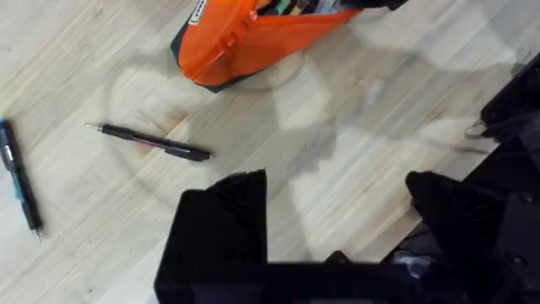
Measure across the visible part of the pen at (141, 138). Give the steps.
Real span ≈ 14.8 cm
Opposite edges: (87, 123), (209, 158)
Span in the image = √((209 − 87)² + (158 − 123)²) = 127 px
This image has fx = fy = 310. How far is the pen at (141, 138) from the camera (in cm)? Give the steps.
Depth = focal length × real span / span in the image = 310 × 14.8 / 127 = 36.1 cm
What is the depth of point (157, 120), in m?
0.376
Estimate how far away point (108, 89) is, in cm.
35.9
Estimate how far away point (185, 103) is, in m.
0.379
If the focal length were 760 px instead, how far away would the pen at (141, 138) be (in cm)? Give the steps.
Depth = focal length × real span / span in the image = 760 × 14.8 / 127 = 88.6 cm
